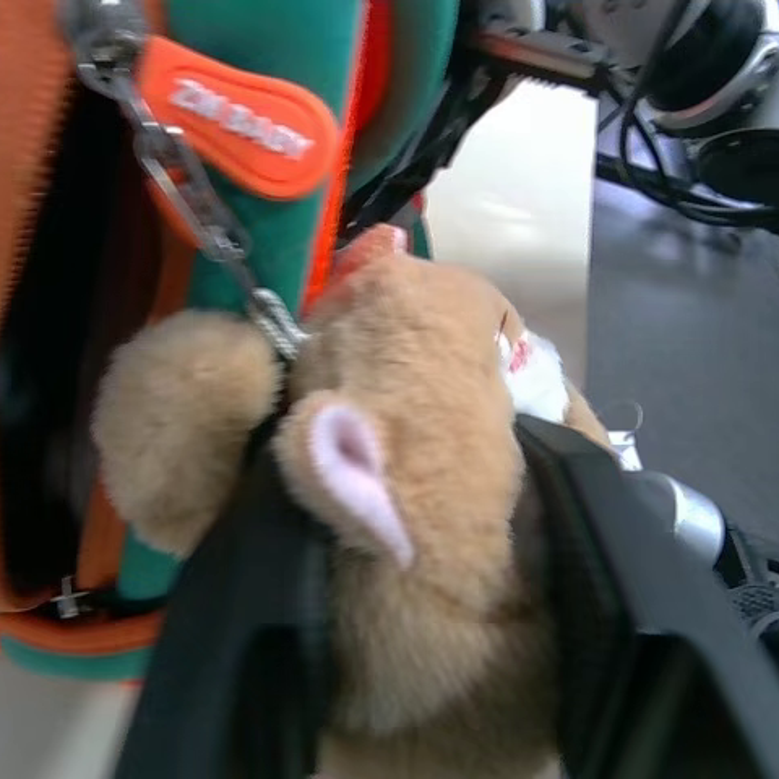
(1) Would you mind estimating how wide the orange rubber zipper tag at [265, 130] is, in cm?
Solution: 1.2
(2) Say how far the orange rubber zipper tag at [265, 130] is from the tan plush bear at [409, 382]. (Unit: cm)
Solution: 3.4
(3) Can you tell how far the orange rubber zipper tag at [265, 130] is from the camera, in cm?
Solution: 7.4
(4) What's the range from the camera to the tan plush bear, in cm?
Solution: 7.4
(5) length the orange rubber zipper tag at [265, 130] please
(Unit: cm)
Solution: 2.3
